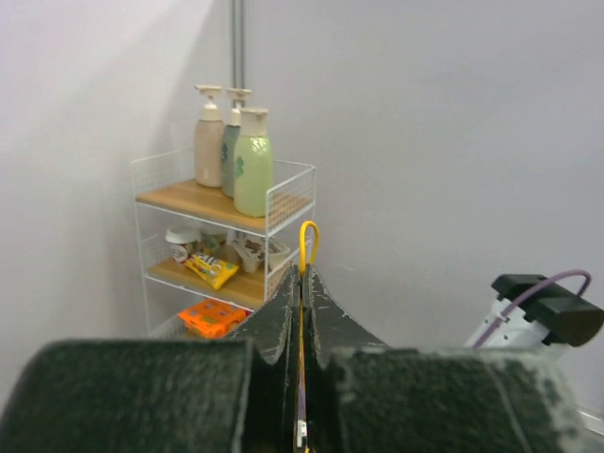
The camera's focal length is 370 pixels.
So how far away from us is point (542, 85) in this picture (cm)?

68.0 cm.

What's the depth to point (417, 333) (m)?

0.953 m.

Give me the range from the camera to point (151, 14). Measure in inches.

30.3 in.

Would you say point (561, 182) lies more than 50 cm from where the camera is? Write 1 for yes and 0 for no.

1

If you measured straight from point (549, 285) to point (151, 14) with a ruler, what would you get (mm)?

873 mm.

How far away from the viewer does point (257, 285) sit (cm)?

75.4 cm.

